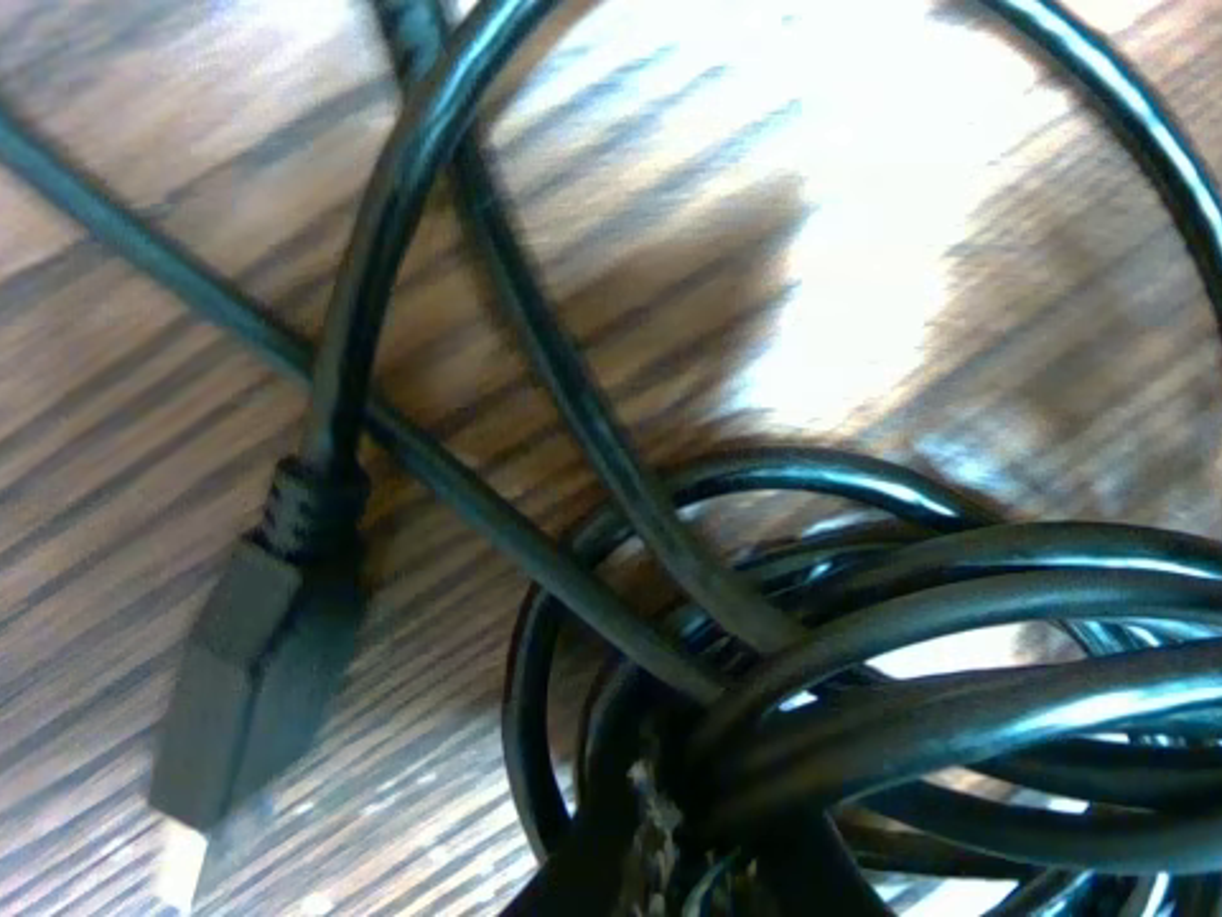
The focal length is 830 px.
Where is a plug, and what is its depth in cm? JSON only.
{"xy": [276, 627], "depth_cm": 8.2}
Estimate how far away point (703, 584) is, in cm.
8.6
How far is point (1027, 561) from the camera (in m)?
0.09
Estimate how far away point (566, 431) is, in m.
0.09
